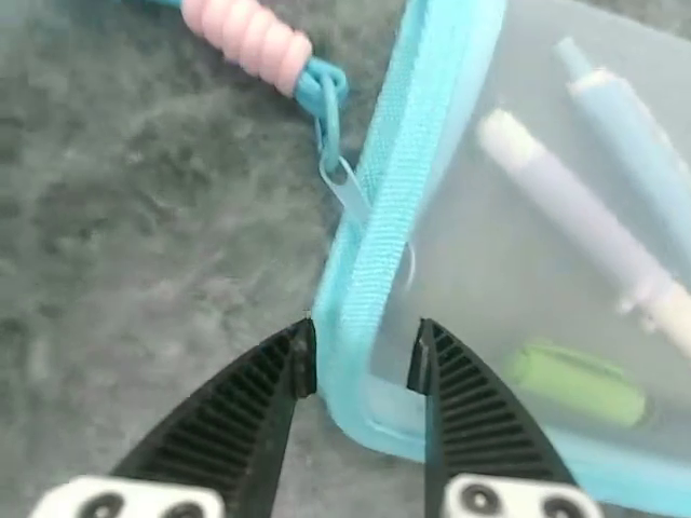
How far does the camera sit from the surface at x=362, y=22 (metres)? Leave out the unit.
0.136
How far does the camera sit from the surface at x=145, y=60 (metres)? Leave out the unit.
0.131
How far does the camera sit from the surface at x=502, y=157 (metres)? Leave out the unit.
0.144
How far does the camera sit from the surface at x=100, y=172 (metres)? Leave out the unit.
0.133
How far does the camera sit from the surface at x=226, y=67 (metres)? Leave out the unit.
0.134
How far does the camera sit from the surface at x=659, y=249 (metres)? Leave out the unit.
0.157
